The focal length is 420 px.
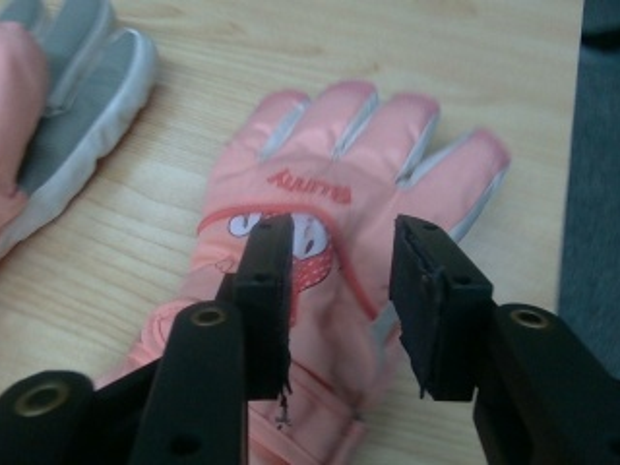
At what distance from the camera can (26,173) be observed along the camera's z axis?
0.171 meters

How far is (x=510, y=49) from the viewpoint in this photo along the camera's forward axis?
9.53 inches

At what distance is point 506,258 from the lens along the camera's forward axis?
19.4 centimetres

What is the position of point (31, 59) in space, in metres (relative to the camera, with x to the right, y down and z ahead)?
(-0.107, -0.067, 0.158)

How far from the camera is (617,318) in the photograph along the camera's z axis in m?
0.823

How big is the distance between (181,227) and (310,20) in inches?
5.65

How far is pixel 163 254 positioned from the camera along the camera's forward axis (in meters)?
0.185

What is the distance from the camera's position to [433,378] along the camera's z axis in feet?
0.258

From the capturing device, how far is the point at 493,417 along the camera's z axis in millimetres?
69

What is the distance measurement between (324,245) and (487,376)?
0.271 ft

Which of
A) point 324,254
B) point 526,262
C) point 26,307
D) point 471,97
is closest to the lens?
point 324,254

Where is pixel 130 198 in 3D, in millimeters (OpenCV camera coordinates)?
(-83, -16, 194)

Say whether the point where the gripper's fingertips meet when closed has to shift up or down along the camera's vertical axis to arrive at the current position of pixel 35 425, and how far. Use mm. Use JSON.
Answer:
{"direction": "down", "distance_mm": 17}

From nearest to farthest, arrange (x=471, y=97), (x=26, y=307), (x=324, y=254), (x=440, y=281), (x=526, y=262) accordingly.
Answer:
(x=440, y=281)
(x=324, y=254)
(x=26, y=307)
(x=526, y=262)
(x=471, y=97)

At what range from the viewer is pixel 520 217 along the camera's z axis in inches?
7.95

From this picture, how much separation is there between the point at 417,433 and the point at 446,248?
109 mm

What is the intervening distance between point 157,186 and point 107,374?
85mm

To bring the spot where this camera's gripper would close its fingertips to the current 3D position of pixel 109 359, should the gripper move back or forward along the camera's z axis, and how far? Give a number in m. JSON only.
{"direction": "forward", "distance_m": 0.055}

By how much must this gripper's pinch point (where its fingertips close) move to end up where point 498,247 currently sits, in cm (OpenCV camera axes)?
(8.1, 0.0, 8.3)

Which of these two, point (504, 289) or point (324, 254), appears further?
point (504, 289)

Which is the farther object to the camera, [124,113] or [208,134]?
[208,134]

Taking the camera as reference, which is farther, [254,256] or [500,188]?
[500,188]

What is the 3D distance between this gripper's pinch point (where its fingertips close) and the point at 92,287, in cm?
12.0

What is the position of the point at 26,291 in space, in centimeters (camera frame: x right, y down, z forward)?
(-12.1, 2.5, 17.5)

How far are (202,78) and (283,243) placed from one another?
16.5 centimetres

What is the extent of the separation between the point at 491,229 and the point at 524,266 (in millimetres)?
22

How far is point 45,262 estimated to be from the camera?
180 mm
